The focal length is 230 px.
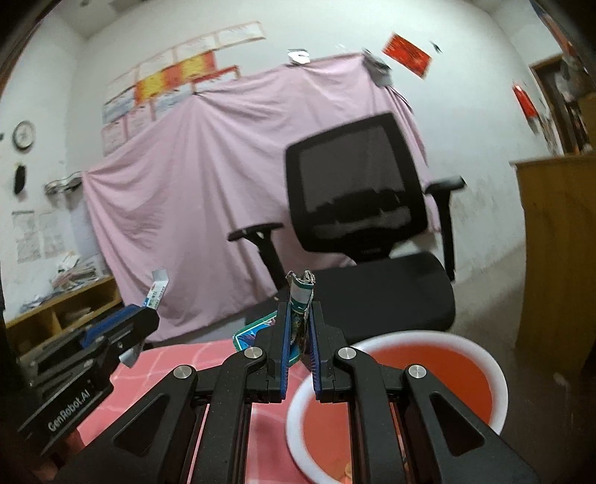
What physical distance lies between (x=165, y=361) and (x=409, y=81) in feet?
5.725

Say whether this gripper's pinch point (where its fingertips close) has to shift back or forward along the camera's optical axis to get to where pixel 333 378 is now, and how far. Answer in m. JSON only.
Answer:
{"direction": "back", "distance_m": 0.060}

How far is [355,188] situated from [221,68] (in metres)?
1.057

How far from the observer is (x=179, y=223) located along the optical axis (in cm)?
103.0

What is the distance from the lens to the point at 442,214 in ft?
1.538

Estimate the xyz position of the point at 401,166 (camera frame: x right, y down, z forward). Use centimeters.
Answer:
(32.9, -25.3, 62.7)

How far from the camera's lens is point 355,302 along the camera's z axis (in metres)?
0.479

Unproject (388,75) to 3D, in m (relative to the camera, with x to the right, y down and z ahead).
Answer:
(0.538, -1.009, 0.967)

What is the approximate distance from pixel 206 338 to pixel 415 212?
3.832 feet

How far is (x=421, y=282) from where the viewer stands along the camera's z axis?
44.0 cm

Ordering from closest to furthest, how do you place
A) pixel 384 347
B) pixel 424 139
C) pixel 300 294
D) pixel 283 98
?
pixel 300 294, pixel 384 347, pixel 283 98, pixel 424 139

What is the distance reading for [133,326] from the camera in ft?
0.367

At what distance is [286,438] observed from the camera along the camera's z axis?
19.6 cm

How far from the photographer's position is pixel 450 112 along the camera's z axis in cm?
107.5

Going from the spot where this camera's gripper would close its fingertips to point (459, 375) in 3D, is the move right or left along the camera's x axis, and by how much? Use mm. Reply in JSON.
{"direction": "right", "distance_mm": 238}

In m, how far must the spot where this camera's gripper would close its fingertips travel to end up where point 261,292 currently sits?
0.950

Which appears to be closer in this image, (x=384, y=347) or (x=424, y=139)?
(x=384, y=347)

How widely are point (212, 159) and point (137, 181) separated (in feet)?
1.480

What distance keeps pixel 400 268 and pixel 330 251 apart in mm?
334

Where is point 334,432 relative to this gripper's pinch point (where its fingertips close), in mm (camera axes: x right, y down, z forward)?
(53, 221, 112)

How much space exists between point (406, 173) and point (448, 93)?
1.212 meters

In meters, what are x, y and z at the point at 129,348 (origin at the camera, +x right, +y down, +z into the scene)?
(-0.102, 0.061, 0.103)

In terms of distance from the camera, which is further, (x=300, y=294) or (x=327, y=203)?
(x=327, y=203)

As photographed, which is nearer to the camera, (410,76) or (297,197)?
(297,197)

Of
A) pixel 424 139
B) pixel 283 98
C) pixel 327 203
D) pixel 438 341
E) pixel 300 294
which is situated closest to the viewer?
pixel 300 294

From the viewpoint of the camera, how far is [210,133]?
3.239 feet

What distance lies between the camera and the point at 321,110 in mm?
1022
